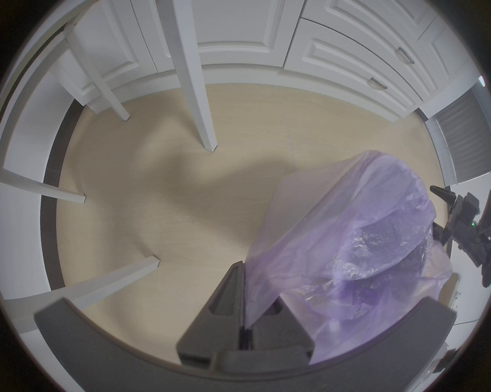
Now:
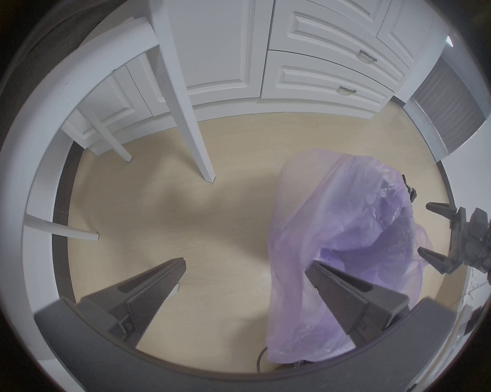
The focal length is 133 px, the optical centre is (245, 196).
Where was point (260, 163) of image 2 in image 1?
[271, 139]
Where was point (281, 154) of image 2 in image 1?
[296, 134]
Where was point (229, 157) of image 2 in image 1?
[236, 126]
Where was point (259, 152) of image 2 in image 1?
[271, 127]
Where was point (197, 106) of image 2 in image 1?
[208, 66]
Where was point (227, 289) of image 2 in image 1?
[210, 273]
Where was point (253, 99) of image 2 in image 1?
[274, 68]
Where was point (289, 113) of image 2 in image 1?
[311, 93]
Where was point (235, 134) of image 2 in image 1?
[247, 102]
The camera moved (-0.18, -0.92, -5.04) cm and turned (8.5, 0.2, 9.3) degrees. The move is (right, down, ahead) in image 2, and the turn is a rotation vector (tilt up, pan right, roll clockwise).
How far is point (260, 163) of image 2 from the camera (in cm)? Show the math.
Same point in image 1: (271, 139)
Lens distortion: small
Without the rotation = (271, 139) rotated by (-8.5, -0.2, -9.3) degrees = (262, 158)
Disparity in y = 158 - 163 = -5 px, too small to triangulate
Depth: about 42.7 cm
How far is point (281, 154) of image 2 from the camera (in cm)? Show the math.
Same point in image 1: (296, 134)
Lens distortion: too large to triangulate
Depth: about 44.3 cm
